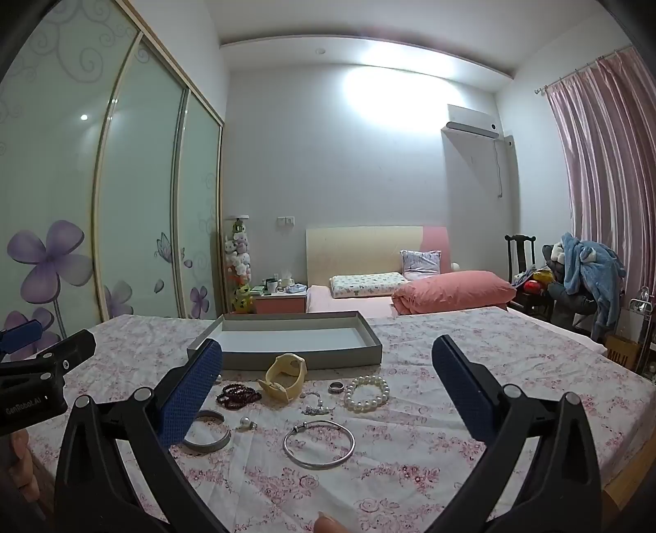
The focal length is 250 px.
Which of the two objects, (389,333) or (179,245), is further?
(179,245)

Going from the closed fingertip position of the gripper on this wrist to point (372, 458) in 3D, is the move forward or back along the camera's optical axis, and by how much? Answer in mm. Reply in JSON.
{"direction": "forward", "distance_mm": 60}

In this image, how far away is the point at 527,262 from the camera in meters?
2.235

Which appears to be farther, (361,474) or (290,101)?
(290,101)

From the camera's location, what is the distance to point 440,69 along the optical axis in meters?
2.187

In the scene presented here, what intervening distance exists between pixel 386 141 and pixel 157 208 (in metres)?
2.245

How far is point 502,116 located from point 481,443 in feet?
12.647

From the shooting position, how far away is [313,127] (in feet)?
7.765

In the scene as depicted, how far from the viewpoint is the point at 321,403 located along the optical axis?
11.29 inches

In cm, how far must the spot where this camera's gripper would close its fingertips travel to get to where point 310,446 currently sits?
16.8

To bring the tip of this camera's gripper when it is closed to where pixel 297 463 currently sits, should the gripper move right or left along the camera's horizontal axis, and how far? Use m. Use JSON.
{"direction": "left", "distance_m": 0.030}

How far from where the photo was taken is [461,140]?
244.2 cm

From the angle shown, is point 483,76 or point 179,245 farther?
point 483,76

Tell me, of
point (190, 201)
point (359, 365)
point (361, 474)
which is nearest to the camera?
point (361, 474)

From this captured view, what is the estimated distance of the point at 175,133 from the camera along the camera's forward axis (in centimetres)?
142.6

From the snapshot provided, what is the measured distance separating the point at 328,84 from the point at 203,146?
5.079 feet

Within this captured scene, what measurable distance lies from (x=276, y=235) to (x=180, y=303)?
116.8 cm

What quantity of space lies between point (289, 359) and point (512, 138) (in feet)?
11.895

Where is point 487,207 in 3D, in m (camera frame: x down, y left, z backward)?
(-0.703, -1.895, -2.522)

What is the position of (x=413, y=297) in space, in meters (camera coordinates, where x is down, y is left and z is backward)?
(0.165, -0.465, -1.308)

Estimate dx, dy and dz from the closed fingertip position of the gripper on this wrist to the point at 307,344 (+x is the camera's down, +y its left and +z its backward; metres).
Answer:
(0.117, 0.041, -0.353)

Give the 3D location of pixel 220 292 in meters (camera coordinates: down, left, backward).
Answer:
(0.265, 1.073, -2.369)

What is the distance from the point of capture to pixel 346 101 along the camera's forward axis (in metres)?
2.351

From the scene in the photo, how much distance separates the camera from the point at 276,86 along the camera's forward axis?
7.539ft

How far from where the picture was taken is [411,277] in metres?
2.211

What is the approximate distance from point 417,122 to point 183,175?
95.98 inches

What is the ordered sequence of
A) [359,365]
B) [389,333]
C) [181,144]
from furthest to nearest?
[181,144] > [389,333] > [359,365]
